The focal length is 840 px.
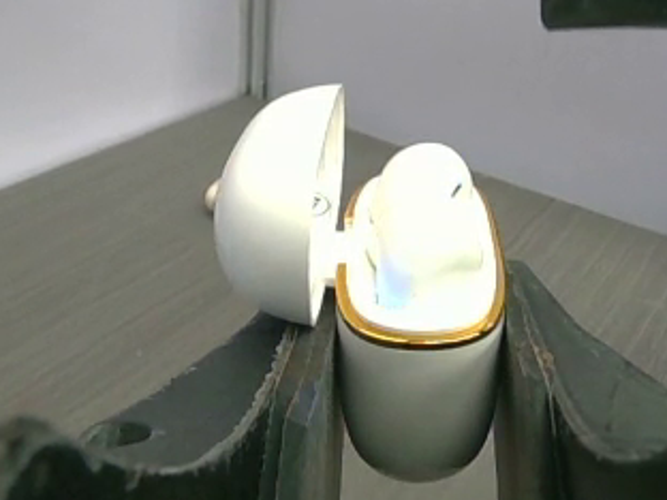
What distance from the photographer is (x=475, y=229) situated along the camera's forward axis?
115 millimetres

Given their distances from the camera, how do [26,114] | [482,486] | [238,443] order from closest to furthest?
[238,443]
[482,486]
[26,114]

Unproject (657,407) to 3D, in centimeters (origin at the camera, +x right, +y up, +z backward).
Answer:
(3.1, -1.5, -7.9)

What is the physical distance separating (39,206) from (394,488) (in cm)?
42.6

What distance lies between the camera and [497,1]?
0.831 metres

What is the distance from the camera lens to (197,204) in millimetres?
778

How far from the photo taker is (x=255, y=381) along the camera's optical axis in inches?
3.62

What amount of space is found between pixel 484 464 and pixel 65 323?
12.02 inches

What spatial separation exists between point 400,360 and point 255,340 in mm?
18

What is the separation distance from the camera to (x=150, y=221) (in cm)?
74.7

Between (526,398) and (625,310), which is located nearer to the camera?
(526,398)

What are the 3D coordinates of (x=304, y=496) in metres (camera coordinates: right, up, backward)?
(-0.003, -0.026, -0.093)

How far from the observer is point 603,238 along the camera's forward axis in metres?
0.766

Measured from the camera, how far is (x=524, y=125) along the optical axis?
2.845 feet

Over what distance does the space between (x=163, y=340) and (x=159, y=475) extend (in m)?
0.570

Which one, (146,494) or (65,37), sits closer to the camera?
(146,494)

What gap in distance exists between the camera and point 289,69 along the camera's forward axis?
1024 mm

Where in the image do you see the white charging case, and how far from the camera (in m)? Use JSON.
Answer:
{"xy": [415, 383], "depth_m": 0.108}
